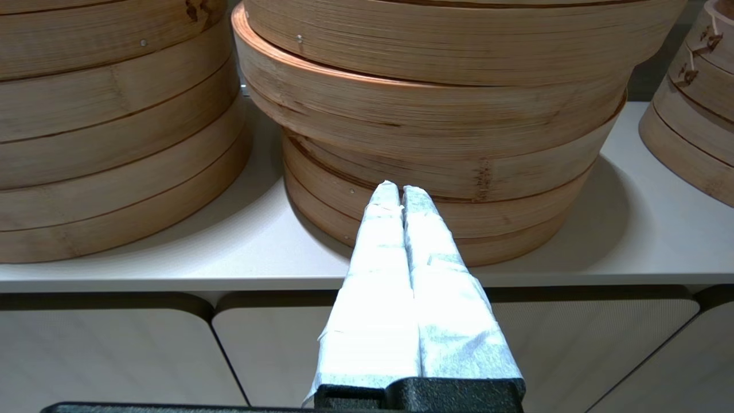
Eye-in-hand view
- Which lies at the greater depth: the spot at pixel (560, 312) or the spot at pixel (173, 82)?
- the spot at pixel (560, 312)
- distance from camera to the spot at pixel (237, 195), in millimeters? Roughly is fine.
- around 334 millimeters
- Compared to the spot at pixel (274, 281), how much farther from the lens is the spot at pixel (247, 333), in millimeters? Roughly is fine.
- around 47 millimeters
- From the camera, how far is the spot at pixel (460, 181), in millimeters? Roughly is fine.
- around 219 millimeters
- How far does the camera sit from the spot at pixel (686, 110), in millimeters? Roughly is fine.
- around 348 millimeters
